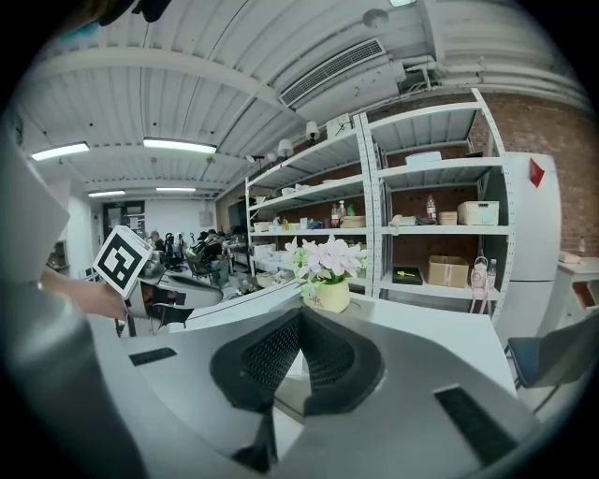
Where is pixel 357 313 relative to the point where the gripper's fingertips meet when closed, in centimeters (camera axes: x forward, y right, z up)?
(20.8, 14.5, -13.1)

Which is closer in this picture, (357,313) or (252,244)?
(357,313)

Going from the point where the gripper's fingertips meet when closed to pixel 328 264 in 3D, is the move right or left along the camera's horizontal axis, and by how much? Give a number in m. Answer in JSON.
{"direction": "right", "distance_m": 0.061}

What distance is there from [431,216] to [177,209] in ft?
23.03

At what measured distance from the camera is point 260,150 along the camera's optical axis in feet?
9.13

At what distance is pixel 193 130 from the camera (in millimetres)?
1681

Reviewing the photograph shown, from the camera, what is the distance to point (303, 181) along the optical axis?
2173 millimetres

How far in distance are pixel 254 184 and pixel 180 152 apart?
2153 millimetres

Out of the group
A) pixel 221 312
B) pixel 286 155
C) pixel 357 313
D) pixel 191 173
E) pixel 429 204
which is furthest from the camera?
pixel 191 173

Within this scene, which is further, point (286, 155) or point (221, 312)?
point (286, 155)

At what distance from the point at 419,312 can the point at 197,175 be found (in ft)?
17.70

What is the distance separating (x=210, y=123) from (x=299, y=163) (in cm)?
173.1

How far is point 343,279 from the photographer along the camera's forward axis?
354 mm

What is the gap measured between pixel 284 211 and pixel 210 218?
15.470 feet

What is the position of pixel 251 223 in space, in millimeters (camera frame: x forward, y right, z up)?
(2406, -878, 289)

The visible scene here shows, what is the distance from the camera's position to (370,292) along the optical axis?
3.396 feet

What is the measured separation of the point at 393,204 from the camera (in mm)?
1382

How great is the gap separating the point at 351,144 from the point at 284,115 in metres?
1.41

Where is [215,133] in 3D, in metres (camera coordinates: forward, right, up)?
(1.936, -1.513, 1.883)

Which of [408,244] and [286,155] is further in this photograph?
[286,155]

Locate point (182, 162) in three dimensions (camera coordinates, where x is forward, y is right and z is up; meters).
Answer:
(2.721, -3.008, 1.968)

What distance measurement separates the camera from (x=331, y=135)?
1182mm

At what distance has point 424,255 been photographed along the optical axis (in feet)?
3.94

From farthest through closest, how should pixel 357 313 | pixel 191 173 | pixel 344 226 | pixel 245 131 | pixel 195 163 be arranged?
pixel 191 173 > pixel 195 163 > pixel 245 131 > pixel 344 226 > pixel 357 313

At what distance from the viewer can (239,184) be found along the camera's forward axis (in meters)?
3.86

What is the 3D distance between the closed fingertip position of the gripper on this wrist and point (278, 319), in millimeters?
20

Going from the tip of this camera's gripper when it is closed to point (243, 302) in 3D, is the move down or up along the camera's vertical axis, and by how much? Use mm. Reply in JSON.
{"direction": "down", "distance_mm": 189}
